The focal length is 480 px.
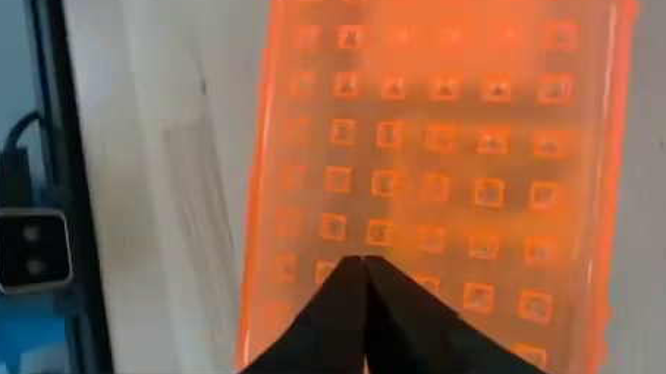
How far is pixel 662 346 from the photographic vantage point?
0.193 metres

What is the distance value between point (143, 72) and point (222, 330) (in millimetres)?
155

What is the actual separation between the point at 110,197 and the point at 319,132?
0.142 metres

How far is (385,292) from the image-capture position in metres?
0.085

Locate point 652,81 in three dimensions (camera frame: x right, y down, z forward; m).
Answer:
(0.130, -0.043, 0.199)

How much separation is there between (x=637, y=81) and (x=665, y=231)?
0.203ft

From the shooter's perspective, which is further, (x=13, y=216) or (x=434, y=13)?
(x=13, y=216)

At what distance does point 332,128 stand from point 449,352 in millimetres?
167

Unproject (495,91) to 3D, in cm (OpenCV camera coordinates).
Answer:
(6.6, -3.9, 20.1)

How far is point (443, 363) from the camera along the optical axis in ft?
0.204

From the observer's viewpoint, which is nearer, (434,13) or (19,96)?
(434,13)

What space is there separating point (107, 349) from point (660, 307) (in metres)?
0.283

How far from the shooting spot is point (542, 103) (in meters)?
0.195

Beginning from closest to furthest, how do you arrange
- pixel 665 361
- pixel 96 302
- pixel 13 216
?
pixel 665 361 < pixel 13 216 < pixel 96 302

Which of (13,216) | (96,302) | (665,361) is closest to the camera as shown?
(665,361)

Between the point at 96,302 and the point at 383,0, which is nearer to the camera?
the point at 383,0

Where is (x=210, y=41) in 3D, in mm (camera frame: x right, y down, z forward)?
(-68, -80, 267)

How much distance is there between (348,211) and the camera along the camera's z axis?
0.220 meters

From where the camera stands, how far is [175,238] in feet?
0.881

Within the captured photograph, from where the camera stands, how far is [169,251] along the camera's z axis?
26.9cm

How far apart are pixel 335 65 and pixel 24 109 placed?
0.211m

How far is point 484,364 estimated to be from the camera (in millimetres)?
61

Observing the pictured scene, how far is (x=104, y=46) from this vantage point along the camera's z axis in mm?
291
